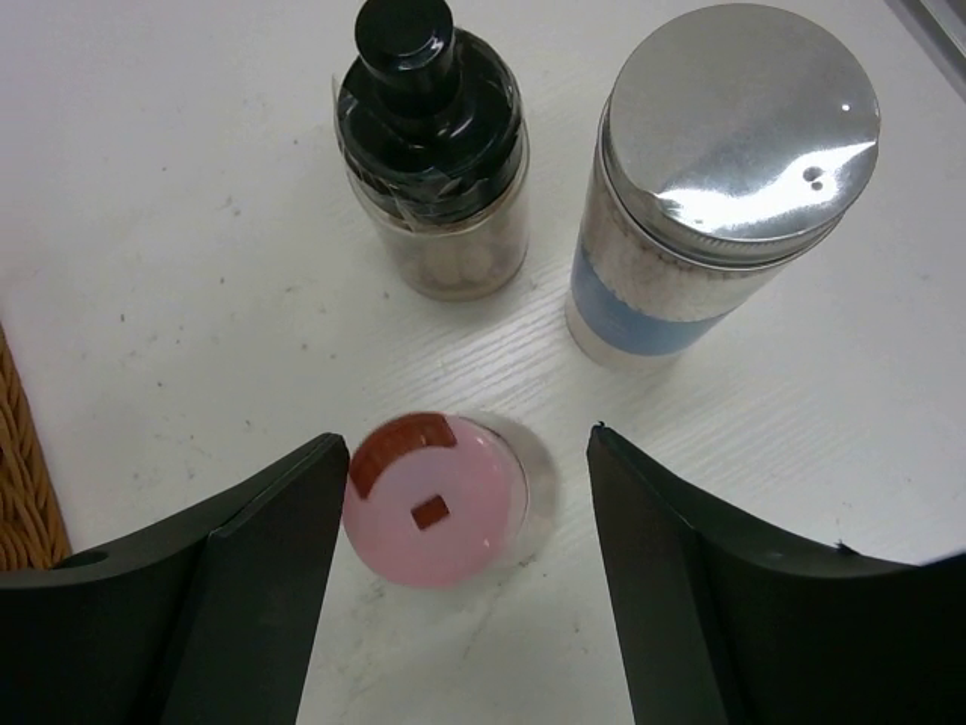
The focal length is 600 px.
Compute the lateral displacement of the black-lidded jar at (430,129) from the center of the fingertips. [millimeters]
10 millimeters to the left

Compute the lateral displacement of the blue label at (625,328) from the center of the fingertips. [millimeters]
52 millimeters to the right

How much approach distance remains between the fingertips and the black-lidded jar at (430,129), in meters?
0.078 meters

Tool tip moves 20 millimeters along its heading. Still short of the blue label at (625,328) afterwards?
Yep

